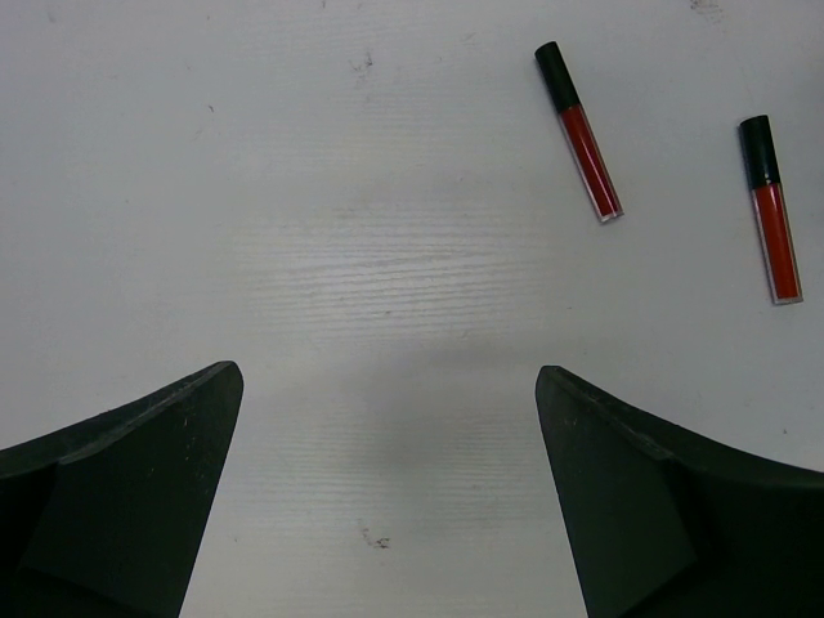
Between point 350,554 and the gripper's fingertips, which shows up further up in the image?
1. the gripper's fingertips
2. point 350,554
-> 1.
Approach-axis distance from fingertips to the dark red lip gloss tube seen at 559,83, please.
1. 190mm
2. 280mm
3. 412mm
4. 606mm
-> 1.
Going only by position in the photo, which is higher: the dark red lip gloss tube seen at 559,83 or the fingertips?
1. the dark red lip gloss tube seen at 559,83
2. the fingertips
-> 1.
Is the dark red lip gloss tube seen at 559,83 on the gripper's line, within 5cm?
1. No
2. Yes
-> 1.
